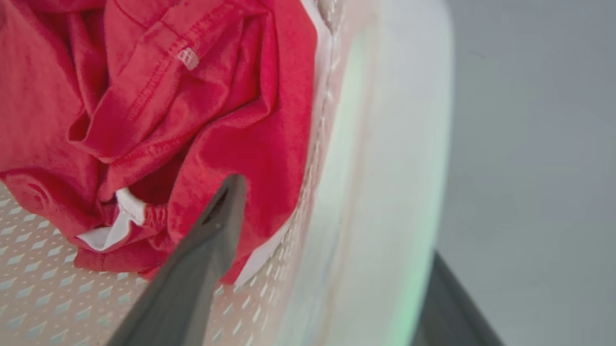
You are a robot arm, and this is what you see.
[request] In this image, is pixel column 305, row 61 over 10 inches away from the camera?
[reply] No
[request] Depth estimate for pixel column 65, row 4, please. A rough figure will do. Write numbers in words.
[reply] Six inches
[request] Hey, which is nearer the camera, pixel column 190, row 4 or pixel column 597, row 1?
[reply] Pixel column 190, row 4
[request] how far away is pixel column 21, row 27 from the camera in this shot
A rough figure will do. Write numbers in words.
[reply] Six inches
[request] So how far away from us is pixel column 9, row 288 in this picture? A rough figure will do. Write numbers in words.
[reply] Six inches
[request] Where along the depth axis is pixel column 257, row 142, counting from the camera? A rough figure will do. Write numbers in words.
[reply] Seven inches
[request] Quick check: how far is pixel column 597, row 1 from pixel column 21, row 27? A rough figure will do. Write numbers in words.
[reply] Thirteen inches
